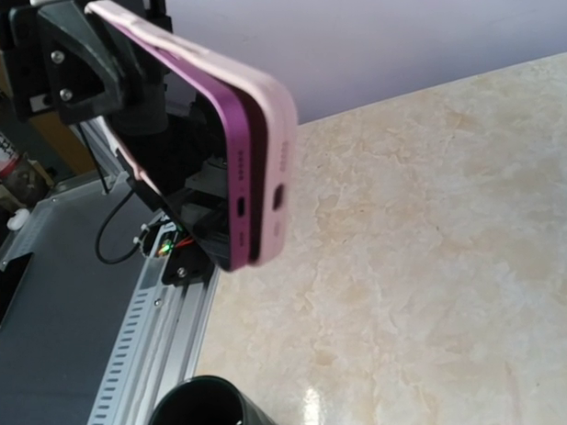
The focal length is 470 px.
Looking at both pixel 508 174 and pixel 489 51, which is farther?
pixel 489 51

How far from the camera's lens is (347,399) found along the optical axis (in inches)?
14.72

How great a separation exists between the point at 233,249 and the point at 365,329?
0.287 meters

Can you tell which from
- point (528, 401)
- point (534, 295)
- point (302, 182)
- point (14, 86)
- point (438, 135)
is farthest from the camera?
point (302, 182)

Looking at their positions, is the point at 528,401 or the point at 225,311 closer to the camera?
the point at 528,401

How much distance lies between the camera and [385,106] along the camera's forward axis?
2.090 feet

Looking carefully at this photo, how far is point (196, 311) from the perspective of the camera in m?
0.520

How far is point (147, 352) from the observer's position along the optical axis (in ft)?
1.660

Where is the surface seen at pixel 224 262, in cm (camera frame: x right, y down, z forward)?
(-2.1, 1.8, 16.7)

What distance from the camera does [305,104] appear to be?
28.66 inches

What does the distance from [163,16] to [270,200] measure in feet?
0.584

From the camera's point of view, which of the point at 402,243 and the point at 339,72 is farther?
the point at 339,72

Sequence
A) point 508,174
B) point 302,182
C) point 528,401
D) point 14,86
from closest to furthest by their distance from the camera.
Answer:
point 14,86
point 528,401
point 508,174
point 302,182

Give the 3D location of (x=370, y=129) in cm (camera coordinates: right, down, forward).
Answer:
(11.7, -11.0, 61.6)

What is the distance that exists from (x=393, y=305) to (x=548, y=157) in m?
0.230

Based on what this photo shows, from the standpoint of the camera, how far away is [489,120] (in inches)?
20.79

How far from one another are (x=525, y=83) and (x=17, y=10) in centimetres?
56.0

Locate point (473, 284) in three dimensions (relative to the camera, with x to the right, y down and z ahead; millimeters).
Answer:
(169, 63, 397)

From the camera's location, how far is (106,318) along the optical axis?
1.893 feet

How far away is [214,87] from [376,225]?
383mm

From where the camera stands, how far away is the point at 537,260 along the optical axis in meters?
0.383

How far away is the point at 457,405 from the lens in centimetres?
33.1

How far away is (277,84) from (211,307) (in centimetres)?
41.3
